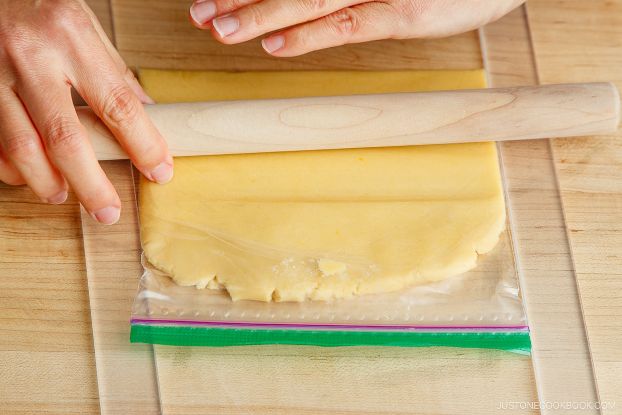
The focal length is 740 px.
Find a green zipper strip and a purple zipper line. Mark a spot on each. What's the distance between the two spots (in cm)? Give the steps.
Green zipper strip: at (326, 336), depth ≈ 33.5 cm
Purple zipper line: at (313, 324), depth ≈ 33.5 cm
Offset in the image plane ≈ 0.8 cm
Depth offset = 33.5 − 33.5 = 0.0 cm
Straight-line distance = √(offset in the image plane² + depth offset²) = √(0.8² + 0.0²) = 0.8 cm
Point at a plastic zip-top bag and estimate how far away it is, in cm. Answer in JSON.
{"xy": [327, 234], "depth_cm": 34.6}
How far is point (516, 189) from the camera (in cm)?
37.0
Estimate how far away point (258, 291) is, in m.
0.336
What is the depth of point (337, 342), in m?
0.335
